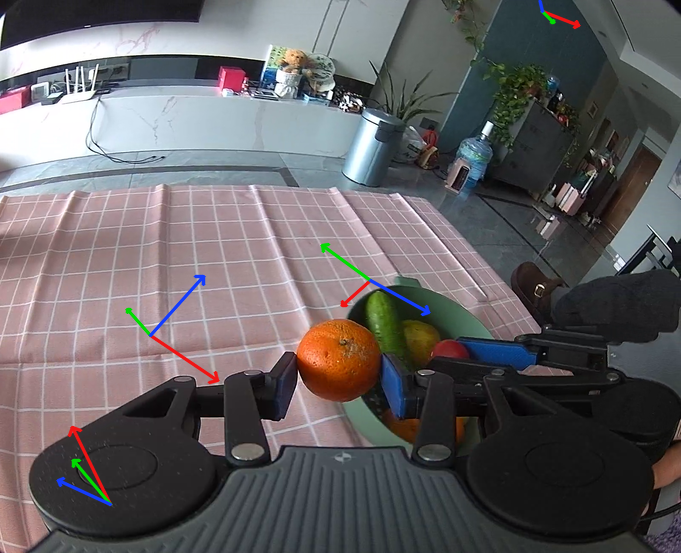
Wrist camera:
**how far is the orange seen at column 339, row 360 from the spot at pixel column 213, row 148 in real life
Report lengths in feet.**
5.3 ft

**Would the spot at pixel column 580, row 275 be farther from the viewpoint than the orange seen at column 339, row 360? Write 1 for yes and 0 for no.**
1

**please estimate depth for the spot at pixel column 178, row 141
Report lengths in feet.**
4.3 ft

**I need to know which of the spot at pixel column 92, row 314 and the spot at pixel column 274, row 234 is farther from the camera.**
the spot at pixel column 274, row 234

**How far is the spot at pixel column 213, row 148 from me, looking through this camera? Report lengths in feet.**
4.7 ft

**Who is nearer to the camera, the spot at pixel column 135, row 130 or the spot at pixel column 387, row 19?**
the spot at pixel column 135, row 130

